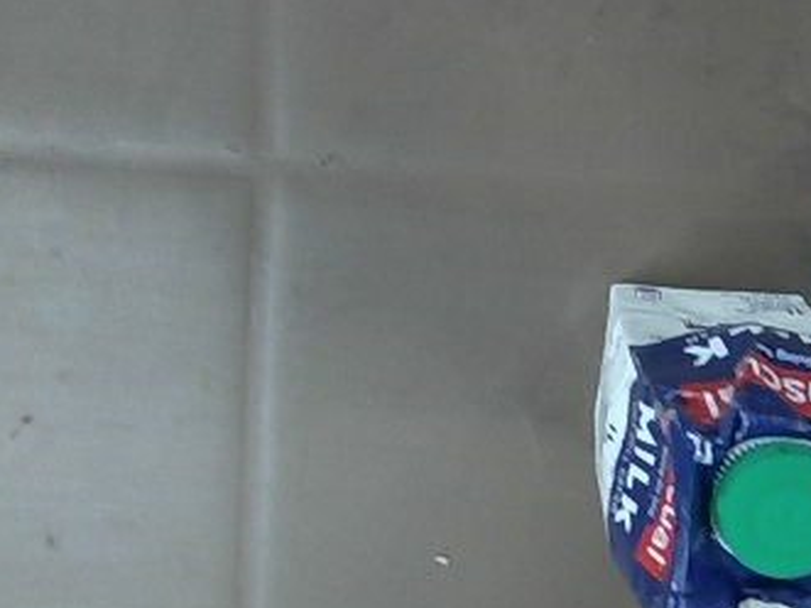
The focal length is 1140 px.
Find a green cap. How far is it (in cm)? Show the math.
Position in the image: (787, 516)
Edges: (793, 440), (793, 577)
Size in pixels = 577 − 440 = 137 px
Real size ≈ 3.2 cm
Distance from the camera = focal length × real size ÷ size in pixels = 1140 × 3.2 ÷ 137 = 26.6 cm
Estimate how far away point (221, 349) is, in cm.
44.7
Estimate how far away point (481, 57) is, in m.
0.422
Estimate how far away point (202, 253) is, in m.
0.440
